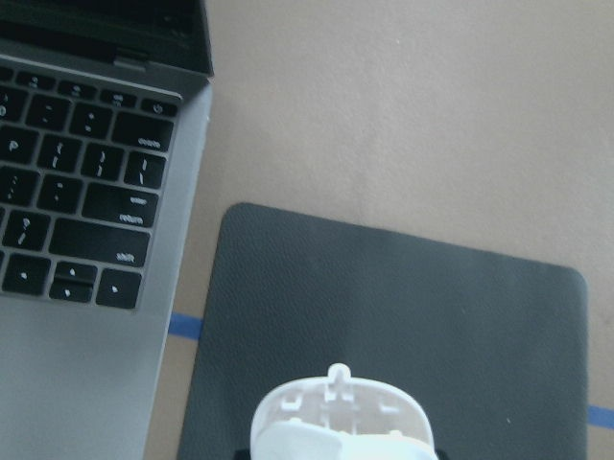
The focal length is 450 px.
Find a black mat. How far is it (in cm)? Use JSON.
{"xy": [403, 296], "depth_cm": 23.0}
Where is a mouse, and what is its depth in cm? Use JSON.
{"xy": [341, 423], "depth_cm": 14.7}
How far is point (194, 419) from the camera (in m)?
0.20
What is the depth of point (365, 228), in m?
0.23
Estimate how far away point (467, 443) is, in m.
0.22
